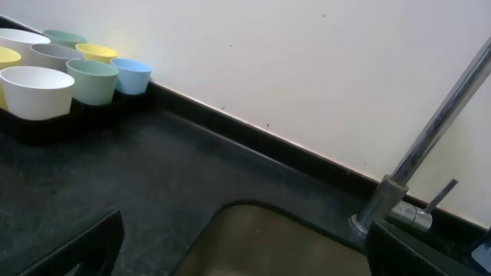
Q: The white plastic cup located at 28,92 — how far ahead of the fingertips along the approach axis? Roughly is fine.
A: around 23 cm
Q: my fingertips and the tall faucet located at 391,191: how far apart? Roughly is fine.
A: around 36 cm
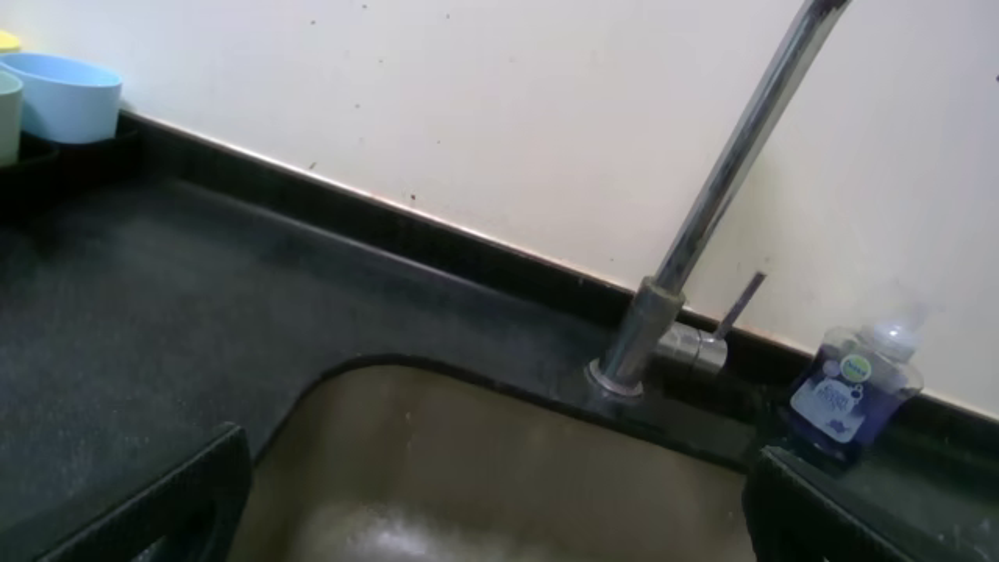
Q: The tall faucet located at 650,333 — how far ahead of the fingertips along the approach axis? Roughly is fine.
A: around 28 cm
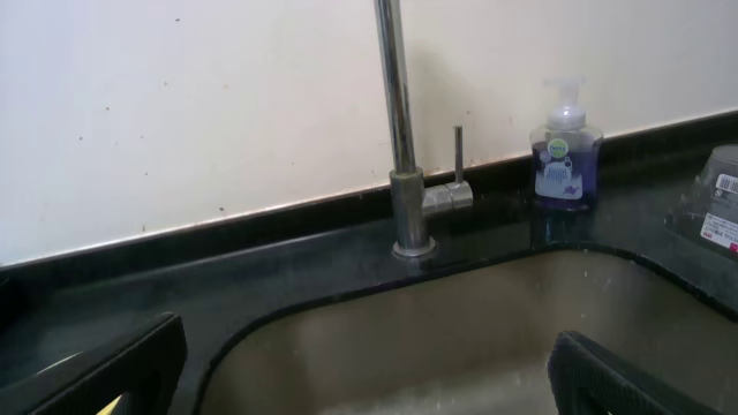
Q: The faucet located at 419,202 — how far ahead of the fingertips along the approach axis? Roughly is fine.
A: around 31 cm
